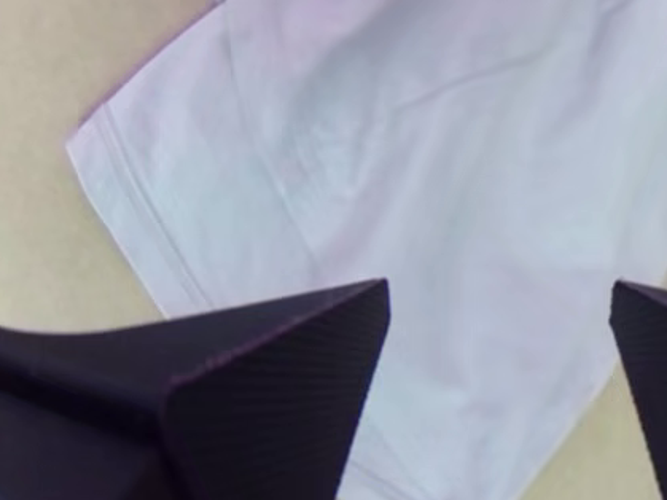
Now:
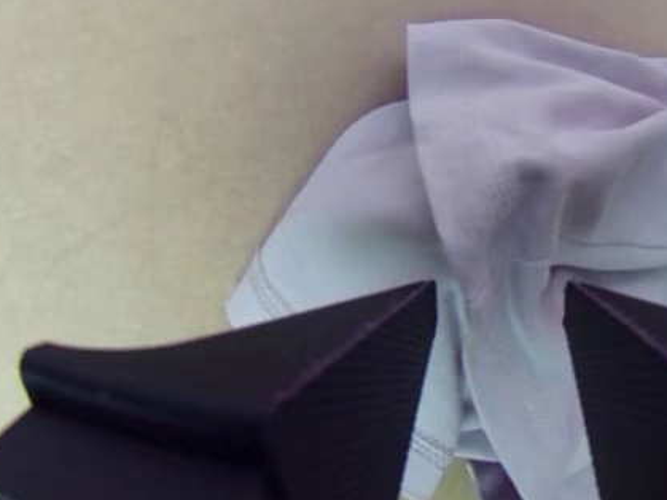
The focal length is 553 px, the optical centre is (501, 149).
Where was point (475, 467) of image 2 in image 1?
out of view
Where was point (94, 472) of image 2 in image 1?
on the gripper
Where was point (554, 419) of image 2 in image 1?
out of view
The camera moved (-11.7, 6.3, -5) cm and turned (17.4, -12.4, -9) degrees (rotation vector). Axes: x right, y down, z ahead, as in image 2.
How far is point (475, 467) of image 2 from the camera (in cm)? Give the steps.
In image 1: out of view, so can't triangulate
Estimated depth: about 16.9 cm
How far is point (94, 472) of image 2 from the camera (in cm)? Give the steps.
In image 1: it moves with the camera, so can't triangulate
Estimated depth: about 3.2 cm
